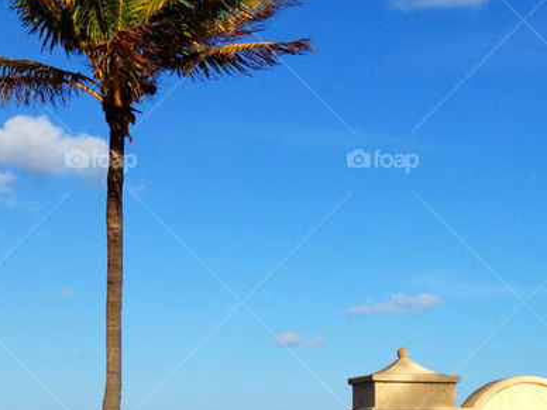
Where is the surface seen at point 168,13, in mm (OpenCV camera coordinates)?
(-1564, -2882, 16925)

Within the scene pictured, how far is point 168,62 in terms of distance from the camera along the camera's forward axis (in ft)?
57.0

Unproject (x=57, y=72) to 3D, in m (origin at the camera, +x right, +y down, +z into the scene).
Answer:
(-3.27, -2.00, 17.16)

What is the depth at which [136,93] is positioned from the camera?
17.1 meters

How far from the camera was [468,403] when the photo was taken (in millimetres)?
9942

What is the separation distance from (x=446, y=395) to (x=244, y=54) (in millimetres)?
8812

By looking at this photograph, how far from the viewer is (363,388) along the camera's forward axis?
9.81 meters

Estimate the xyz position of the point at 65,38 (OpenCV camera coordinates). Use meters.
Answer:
(-3.10, -2.49, 16.95)

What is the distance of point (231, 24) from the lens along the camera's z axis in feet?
55.8

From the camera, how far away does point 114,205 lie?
56.0 feet

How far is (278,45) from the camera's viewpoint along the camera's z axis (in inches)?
675

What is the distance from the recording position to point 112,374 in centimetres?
1669

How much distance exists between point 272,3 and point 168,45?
1.71 metres

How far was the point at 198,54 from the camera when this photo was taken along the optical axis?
1726 centimetres
